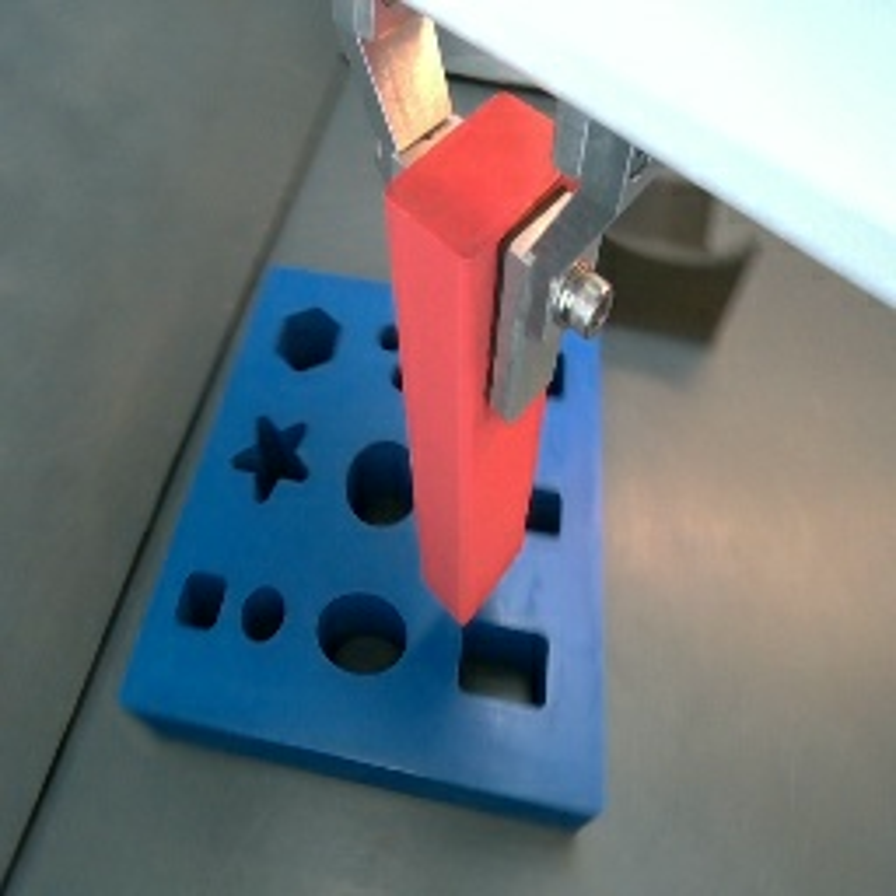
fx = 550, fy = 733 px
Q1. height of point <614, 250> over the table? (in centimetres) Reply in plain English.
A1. Its height is 5.5 centimeters.

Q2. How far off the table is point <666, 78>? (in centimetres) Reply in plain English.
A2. It's 27.5 centimeters up.

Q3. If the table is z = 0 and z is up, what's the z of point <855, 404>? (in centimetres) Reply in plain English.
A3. Its height is 0.0 centimeters.

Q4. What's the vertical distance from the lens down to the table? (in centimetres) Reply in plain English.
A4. The camera is at 31.2 centimeters.

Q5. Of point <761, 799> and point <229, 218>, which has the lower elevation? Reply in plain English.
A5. Point <761, 799> is lower.

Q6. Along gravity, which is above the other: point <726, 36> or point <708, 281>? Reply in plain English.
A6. Point <726, 36> is higher.

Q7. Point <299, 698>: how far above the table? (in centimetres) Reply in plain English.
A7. It's 5.0 centimeters up.

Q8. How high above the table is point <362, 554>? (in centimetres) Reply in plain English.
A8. It's 5.0 centimeters up.

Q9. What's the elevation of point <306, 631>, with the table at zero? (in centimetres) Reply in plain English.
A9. Its height is 5.0 centimeters.

